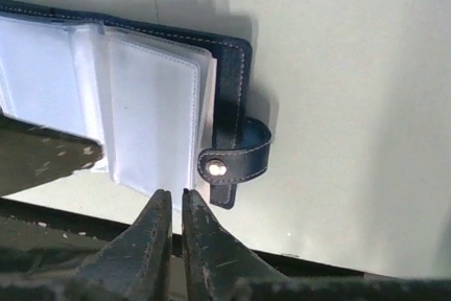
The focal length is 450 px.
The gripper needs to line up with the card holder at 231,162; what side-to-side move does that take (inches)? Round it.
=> 1 inch right
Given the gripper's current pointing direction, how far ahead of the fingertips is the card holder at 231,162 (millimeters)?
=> 48 millimeters
